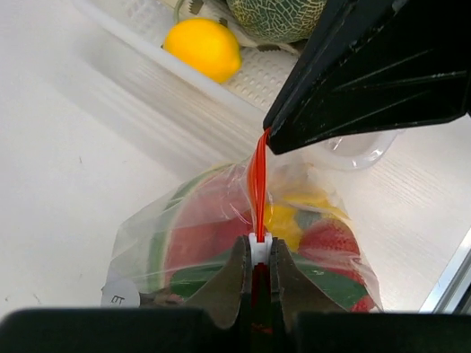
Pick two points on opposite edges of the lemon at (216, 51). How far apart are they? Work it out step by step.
Real size: about 7.8 cm
Endpoints: (175, 26), (239, 66)
Size in pixels = sqrt((239 - 175)^2 + (66 - 26)^2) = 75 px
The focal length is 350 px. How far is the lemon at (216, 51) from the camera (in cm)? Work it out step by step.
Distance = focal length * real size / size in pixels = 350 * 7.8 / 75 = 36.4 cm
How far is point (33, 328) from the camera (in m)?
0.03
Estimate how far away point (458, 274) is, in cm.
36.7
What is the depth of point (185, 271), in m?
0.15
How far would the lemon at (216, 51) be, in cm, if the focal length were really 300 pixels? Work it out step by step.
Distance = focal length * real size / size in pixels = 300 * 7.8 / 75 = 31.2 cm
